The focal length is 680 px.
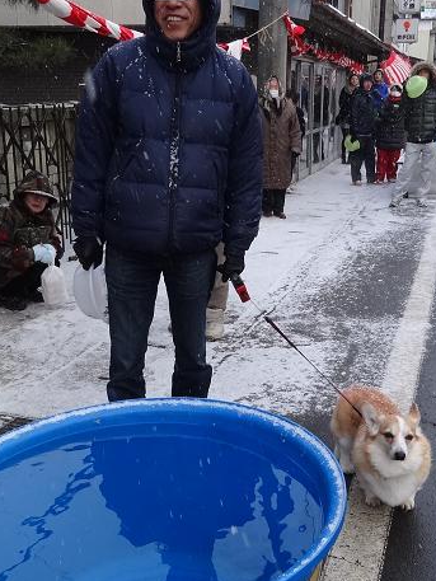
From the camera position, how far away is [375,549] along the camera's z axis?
281 cm

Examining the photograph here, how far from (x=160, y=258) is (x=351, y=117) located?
10.3 meters

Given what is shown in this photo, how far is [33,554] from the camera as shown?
2.21m

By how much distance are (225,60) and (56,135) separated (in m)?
5.80

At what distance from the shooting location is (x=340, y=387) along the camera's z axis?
13.9 ft

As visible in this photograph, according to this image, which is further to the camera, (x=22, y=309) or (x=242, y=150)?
(x=22, y=309)

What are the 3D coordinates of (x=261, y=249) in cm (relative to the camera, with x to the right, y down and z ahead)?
(51, -47, 790)

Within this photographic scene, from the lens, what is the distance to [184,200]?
2787 mm

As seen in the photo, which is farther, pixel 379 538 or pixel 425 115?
pixel 425 115

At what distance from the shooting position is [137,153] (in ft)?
9.00

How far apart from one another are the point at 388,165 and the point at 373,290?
755 cm

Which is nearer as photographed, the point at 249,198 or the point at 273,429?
the point at 273,429

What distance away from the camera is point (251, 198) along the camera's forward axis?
302 cm

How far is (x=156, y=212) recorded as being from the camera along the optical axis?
279cm

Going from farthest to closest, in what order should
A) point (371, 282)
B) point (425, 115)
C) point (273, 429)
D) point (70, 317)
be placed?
point (425, 115)
point (371, 282)
point (70, 317)
point (273, 429)

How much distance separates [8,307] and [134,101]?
3390 millimetres

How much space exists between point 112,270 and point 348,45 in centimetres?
1620

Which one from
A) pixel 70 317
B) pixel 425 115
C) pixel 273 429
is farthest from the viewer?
pixel 425 115

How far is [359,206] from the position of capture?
10.8m

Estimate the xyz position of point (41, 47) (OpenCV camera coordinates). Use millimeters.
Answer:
(-2183, -3004, 8542)

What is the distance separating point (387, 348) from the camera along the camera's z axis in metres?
4.92

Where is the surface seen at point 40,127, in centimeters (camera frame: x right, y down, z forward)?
(-201, -184, 779)

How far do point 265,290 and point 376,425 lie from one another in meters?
3.38
